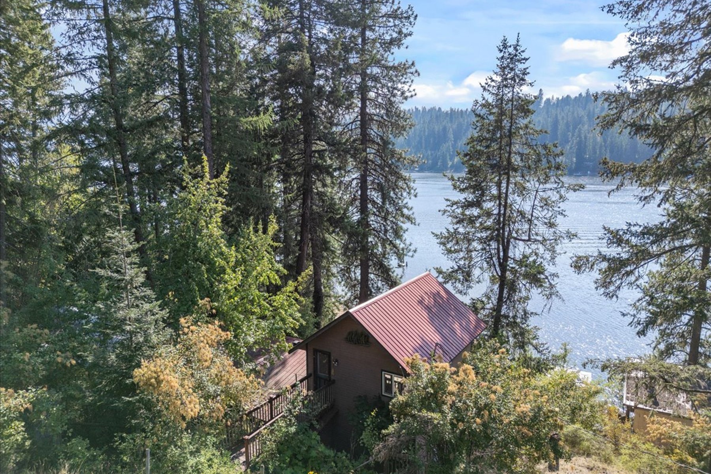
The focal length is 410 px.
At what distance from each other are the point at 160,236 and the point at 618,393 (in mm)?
17687

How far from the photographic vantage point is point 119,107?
38.1ft

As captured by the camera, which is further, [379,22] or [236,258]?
[379,22]

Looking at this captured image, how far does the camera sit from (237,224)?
1608 cm

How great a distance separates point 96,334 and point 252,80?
35.2 feet

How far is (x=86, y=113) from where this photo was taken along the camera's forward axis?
37.0 feet

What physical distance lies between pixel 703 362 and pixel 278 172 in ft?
54.2

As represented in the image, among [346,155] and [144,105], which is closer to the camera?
[144,105]

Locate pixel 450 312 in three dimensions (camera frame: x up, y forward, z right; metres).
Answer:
(-2.67, 14.55, 3.37)

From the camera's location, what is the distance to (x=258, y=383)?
965 centimetres

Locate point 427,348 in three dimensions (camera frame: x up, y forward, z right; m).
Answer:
(-3.28, 12.01, 2.10)

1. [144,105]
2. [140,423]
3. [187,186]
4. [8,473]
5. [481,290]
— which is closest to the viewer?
[8,473]

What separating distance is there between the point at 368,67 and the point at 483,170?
6.33m

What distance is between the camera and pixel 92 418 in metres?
8.88

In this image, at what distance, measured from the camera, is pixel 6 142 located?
1119 cm

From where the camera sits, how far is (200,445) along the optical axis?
27.1 ft

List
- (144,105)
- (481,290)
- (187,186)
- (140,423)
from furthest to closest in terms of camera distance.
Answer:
(481,290) → (144,105) → (187,186) → (140,423)

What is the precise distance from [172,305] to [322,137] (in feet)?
29.5

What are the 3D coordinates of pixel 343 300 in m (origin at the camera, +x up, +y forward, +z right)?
(-3.75, 24.41, -0.72)

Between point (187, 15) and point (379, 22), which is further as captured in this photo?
point (379, 22)

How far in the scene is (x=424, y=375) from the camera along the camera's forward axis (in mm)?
8430

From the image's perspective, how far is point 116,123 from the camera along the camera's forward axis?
39.4 feet

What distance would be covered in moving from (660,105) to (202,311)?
1222 cm
